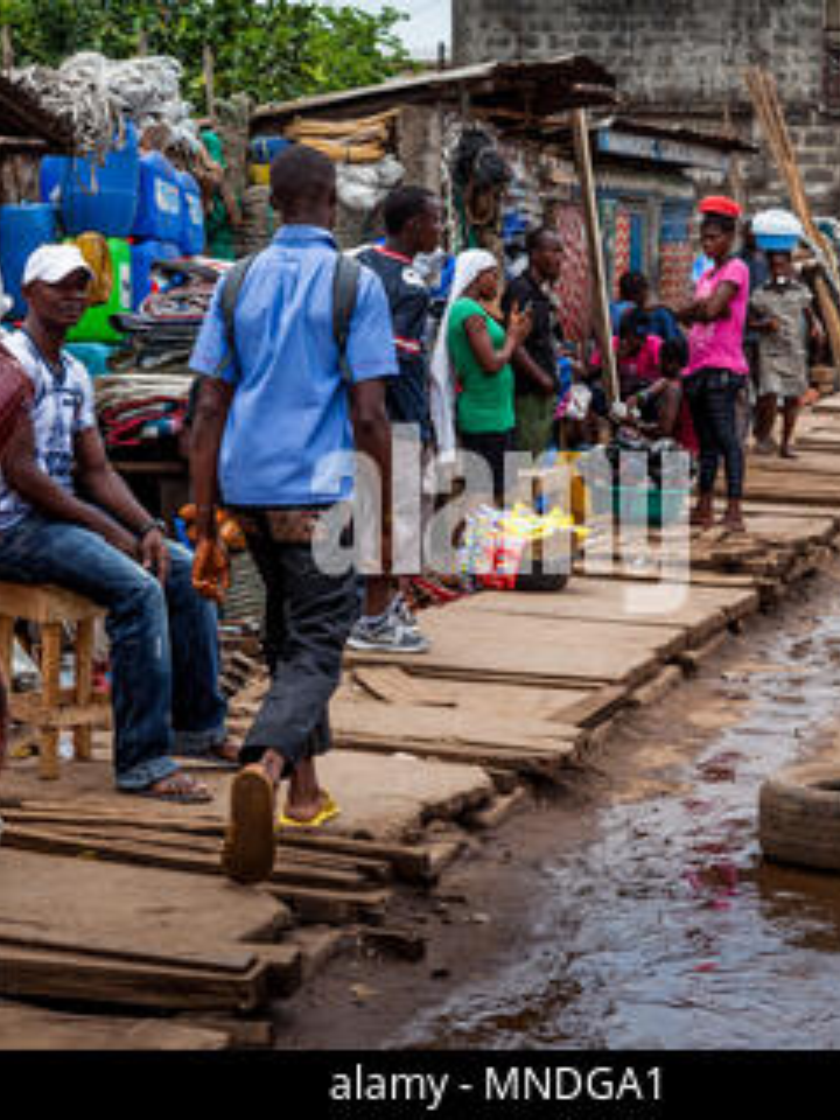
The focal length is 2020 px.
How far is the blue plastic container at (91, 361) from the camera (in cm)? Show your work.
Endpoints: (66, 350), (112, 350)
Physical size ≈ 22.8 cm
Apparent size = 112 − 66 = 46 px
Depth = focal length × physical size / apparent size = 2020 × 22.8 / 46 = 1001.2 cm
